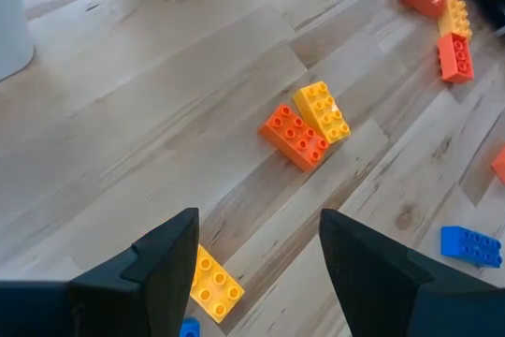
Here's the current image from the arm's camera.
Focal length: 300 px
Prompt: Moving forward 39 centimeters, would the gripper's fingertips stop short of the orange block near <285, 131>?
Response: No

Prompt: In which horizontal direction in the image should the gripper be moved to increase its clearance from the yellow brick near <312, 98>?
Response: Left

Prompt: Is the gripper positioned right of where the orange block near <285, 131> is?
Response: No

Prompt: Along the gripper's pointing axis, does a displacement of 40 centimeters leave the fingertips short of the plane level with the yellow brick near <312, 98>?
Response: No

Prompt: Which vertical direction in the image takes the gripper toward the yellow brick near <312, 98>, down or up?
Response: Up

